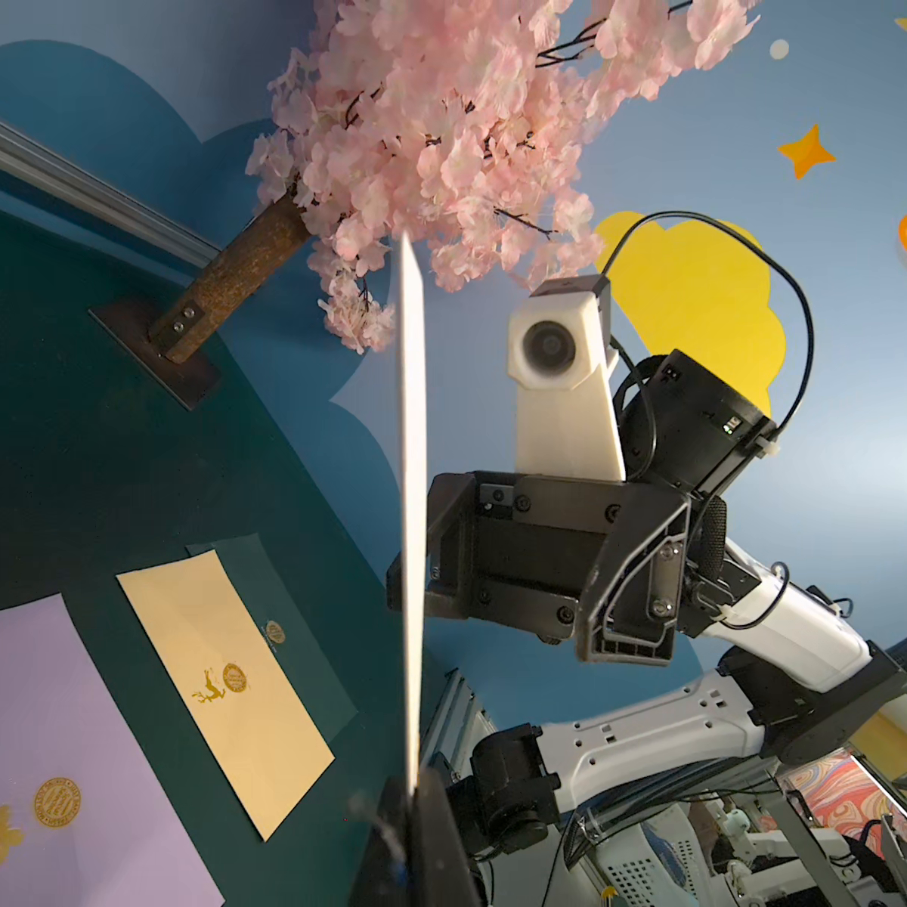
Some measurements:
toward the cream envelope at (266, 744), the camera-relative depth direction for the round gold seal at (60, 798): farther
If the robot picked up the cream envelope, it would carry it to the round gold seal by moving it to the left in the frame.
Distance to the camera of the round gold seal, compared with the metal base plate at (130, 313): closer.
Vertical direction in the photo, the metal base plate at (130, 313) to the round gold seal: down.
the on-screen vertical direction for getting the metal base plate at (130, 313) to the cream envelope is down
